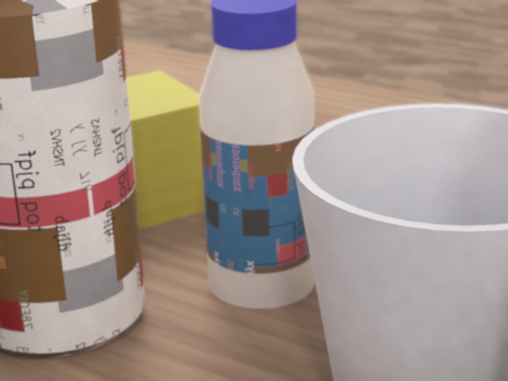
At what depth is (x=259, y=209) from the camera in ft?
1.240

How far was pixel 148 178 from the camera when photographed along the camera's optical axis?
45.1 centimetres

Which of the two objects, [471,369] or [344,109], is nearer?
[471,369]

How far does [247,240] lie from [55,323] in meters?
0.075

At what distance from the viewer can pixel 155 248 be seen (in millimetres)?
441

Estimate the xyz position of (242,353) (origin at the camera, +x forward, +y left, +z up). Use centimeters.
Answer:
(36.9, 0.4, -5.7)

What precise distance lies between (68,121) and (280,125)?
76mm

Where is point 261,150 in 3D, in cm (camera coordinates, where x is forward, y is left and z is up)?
(36.8, -0.3, 1.4)

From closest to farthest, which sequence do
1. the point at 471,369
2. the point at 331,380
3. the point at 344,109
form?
the point at 471,369 < the point at 331,380 < the point at 344,109

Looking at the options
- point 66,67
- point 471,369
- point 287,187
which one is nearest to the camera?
point 471,369

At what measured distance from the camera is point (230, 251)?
389mm

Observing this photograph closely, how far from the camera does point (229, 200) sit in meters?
0.380

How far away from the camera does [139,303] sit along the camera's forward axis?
15.03 inches

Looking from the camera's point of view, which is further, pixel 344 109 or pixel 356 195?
pixel 344 109

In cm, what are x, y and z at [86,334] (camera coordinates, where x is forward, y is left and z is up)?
(36.3, 5.8, -5.0)

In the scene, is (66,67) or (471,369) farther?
(66,67)

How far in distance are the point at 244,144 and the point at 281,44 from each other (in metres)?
0.037

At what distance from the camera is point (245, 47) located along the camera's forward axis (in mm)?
359

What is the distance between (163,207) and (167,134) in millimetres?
34

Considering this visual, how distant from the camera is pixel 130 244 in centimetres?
36.8

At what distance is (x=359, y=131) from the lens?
1.106 ft

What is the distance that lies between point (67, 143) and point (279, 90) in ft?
0.253

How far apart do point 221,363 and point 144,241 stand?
0.323 ft
